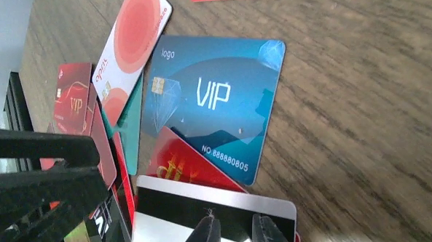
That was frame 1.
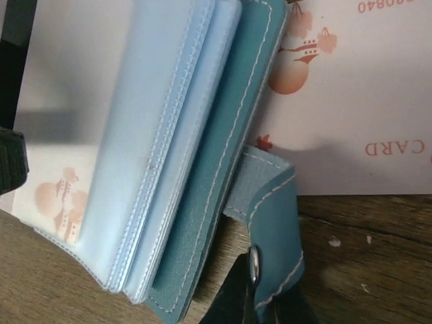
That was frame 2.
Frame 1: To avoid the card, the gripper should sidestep right.
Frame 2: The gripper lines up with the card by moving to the right.
